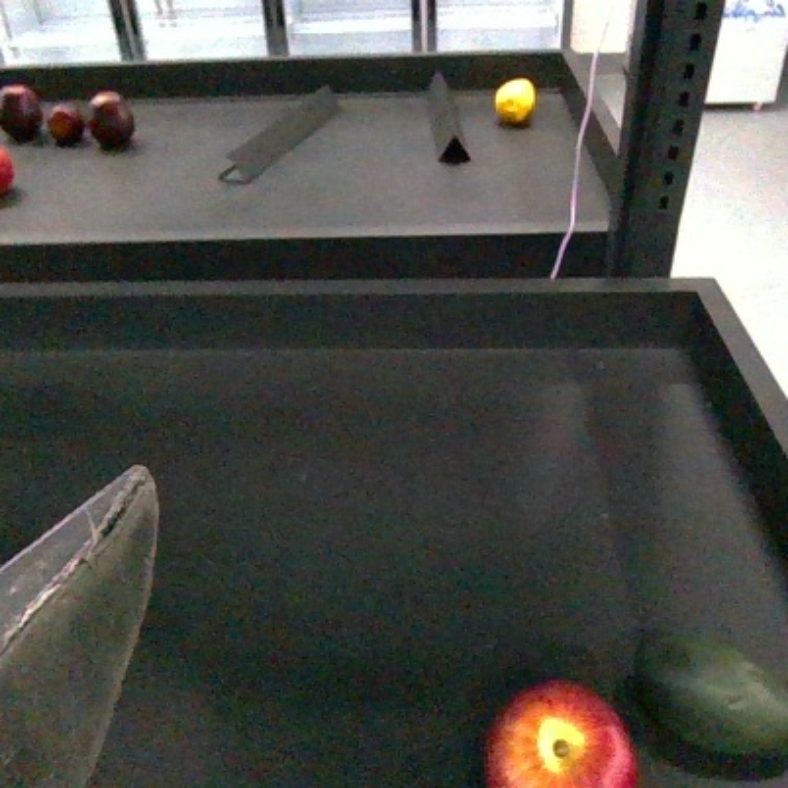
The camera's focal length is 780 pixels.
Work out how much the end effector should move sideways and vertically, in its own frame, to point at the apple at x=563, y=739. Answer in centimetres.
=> Right: 7.1 cm, down: 32.1 cm
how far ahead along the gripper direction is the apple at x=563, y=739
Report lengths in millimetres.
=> 167 mm
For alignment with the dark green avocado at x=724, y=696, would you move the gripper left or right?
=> Right
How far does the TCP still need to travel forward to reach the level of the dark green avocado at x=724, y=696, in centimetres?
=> 20.4 cm
